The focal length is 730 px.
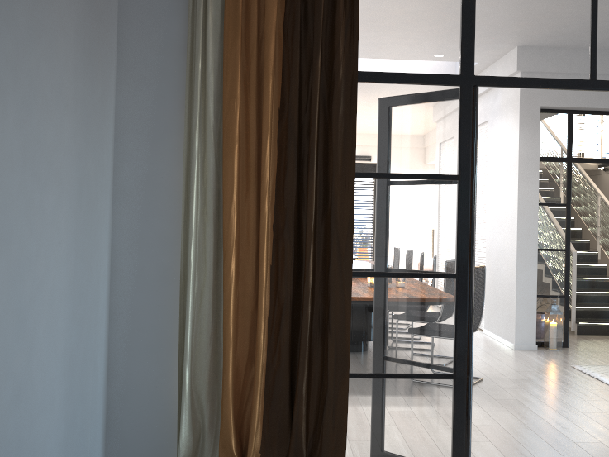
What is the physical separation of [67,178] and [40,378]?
2.41 feet

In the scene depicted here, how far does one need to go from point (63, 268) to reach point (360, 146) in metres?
1.68

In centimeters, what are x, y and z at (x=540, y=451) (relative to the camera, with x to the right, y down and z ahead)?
(144, 136, 445)

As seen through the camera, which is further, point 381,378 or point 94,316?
point 381,378

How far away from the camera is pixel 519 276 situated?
8.05 m

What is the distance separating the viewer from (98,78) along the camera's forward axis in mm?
3187

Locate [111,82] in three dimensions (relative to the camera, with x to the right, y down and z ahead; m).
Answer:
(-0.90, -0.69, 3.44)

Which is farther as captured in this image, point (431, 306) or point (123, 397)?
point (431, 306)

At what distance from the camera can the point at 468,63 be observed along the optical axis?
3.79 meters

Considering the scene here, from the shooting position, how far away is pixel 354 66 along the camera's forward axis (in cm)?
341

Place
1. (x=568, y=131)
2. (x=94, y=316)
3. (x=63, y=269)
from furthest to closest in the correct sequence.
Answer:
1. (x=568, y=131)
2. (x=94, y=316)
3. (x=63, y=269)

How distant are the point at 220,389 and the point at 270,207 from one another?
0.90 metres

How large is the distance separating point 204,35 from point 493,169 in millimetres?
6152

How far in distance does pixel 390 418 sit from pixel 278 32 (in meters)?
2.03

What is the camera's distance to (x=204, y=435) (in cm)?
349

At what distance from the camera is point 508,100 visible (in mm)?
8421

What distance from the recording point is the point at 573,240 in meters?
11.0

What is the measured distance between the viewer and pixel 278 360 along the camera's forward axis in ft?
11.3

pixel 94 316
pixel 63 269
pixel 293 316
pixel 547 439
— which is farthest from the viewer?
pixel 547 439

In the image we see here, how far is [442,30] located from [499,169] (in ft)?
17.1

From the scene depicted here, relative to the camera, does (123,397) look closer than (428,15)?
Yes

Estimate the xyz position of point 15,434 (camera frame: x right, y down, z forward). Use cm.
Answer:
(-89, 63, 230)

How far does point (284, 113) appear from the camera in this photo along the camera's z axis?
347cm
